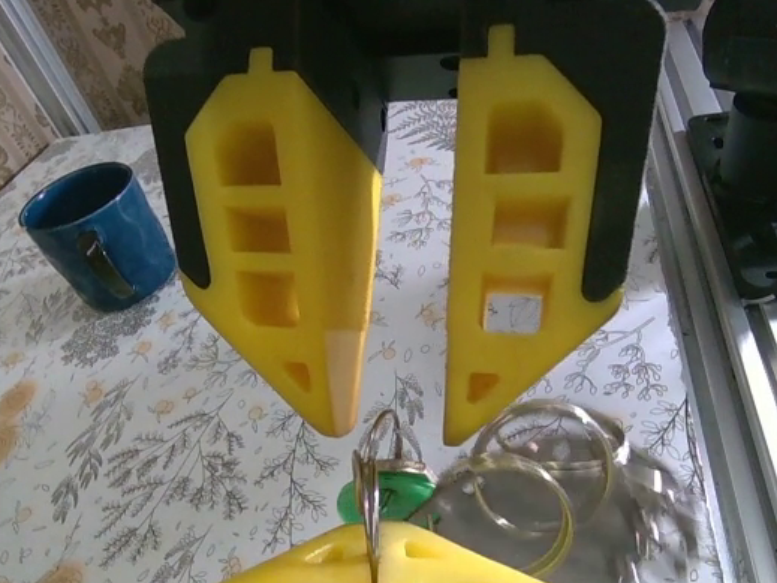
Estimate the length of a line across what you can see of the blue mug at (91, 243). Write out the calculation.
True size ≈ 8.1 cm
Endpoints: (54, 265), (151, 210)
Apparent size = √((151 − 54)² + (265 − 210)²) = 112 px
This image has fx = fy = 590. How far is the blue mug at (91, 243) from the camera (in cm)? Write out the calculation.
Depth = focal length × true size / apparent size = 590 × 8.1 / 112 = 42.7 cm
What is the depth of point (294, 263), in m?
0.10
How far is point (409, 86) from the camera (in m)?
0.13
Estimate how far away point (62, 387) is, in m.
0.42
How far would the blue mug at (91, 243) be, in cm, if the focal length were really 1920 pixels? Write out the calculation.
Depth = focal length × true size / apparent size = 1920 × 8.1 / 112 = 138.9 cm
